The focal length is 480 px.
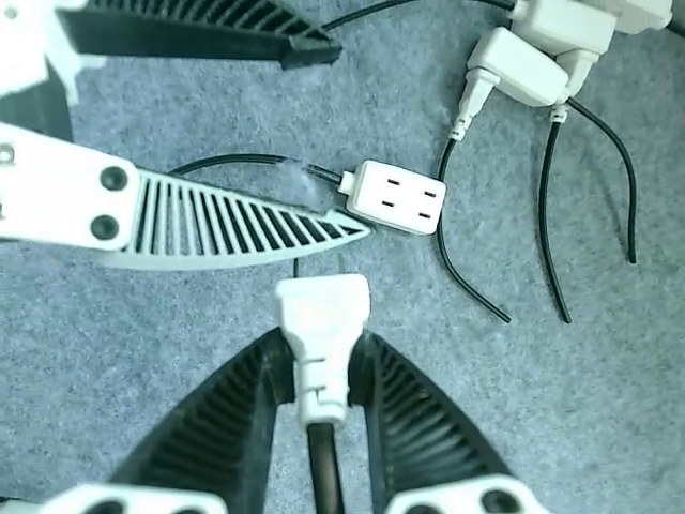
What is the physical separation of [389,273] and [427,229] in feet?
0.120

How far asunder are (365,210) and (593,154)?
6.22 inches

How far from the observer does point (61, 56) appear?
11.4cm

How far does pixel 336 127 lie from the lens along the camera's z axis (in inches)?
10.46

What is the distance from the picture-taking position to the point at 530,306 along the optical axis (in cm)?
30.8

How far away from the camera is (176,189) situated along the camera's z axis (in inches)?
4.36

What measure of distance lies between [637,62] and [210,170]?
27.0cm

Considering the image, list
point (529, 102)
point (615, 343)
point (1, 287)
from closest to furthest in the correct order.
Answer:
point (1, 287)
point (529, 102)
point (615, 343)

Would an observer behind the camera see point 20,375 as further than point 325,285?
Yes

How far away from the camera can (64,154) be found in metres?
0.093

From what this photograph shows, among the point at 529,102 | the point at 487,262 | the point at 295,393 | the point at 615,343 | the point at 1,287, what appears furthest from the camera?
the point at 615,343

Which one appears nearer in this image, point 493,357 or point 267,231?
point 267,231

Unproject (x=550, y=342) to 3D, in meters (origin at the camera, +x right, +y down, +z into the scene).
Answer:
(0.127, 0.055, 0.315)

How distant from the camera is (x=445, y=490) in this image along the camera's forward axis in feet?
0.246

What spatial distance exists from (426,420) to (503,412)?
246 millimetres

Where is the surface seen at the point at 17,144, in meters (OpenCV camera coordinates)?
(-0.063, -0.021, 0.090)

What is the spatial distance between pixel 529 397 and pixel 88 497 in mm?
295

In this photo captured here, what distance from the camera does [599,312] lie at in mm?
321

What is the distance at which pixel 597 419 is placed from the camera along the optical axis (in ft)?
1.087

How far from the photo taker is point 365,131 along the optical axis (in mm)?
270

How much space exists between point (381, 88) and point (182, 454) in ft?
0.751

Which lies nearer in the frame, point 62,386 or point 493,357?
point 62,386

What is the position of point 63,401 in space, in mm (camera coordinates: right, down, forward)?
(-152, 75, 252)
